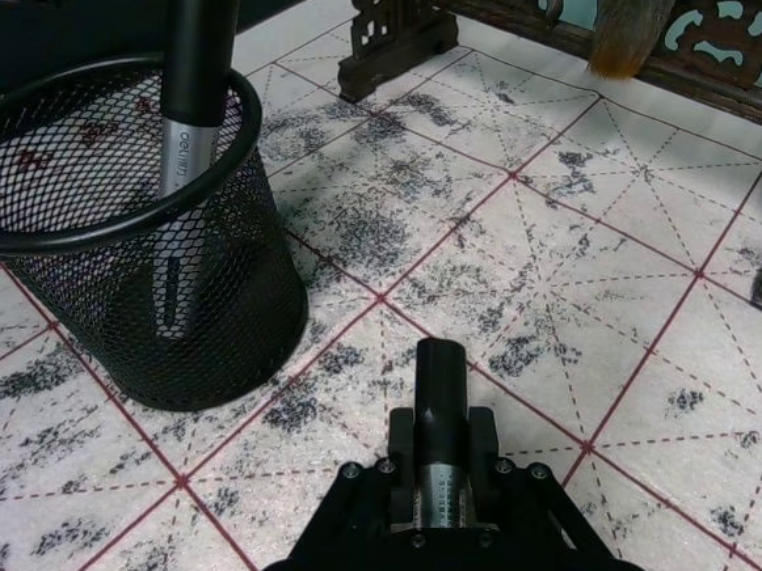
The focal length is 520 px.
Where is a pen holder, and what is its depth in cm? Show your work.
Pixel: (249, 329)
Edges: (101, 62), (186, 409)
Apparent span = sqrt((186 - 101)^2 + (409 - 62)^2) = 357 px
Actual span ≈ 12.4 cm
Distance = focal length * actual span / apparent span = 520 * 12.4 / 357 = 18.1 cm
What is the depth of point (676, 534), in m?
0.16
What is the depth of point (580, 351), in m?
0.20
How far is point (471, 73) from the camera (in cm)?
33.5
